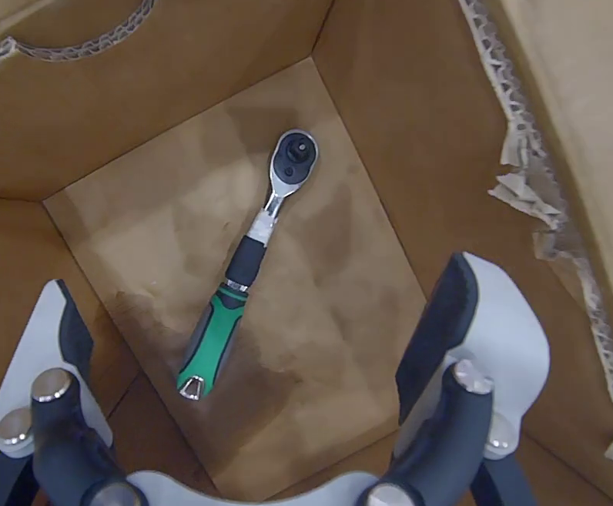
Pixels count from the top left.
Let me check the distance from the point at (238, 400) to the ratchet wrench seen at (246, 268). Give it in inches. Approximately 4.2 in.
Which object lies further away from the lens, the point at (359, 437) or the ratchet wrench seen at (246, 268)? The point at (359, 437) is the more distant one.
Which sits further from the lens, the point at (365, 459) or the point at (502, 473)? The point at (365, 459), I'd say.
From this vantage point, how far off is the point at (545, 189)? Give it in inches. It's 5.2 in away.
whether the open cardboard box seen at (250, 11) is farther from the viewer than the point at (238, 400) Nope.
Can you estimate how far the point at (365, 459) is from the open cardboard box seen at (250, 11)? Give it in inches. About 11.9 in, straight-line.
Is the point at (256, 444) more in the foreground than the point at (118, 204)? Nope.
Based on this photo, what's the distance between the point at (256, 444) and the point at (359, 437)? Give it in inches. approx 3.1 in
